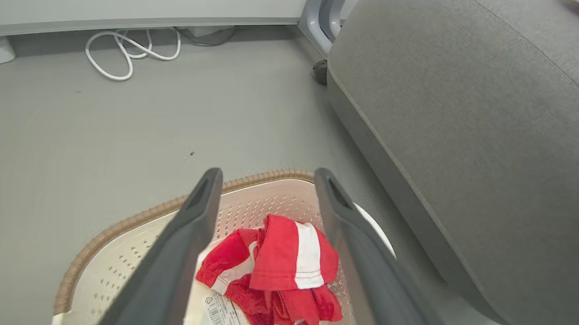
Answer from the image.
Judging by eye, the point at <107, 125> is 423 millimetres from the camera.
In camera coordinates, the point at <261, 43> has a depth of 684 millimetres.
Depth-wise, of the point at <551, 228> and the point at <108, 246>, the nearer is the point at <108, 246>.
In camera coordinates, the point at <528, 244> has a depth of 272 millimetres.
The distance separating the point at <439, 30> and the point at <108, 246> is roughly 444 millimetres.
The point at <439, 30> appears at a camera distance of 316 millimetres.
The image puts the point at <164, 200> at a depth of 388 millimetres.
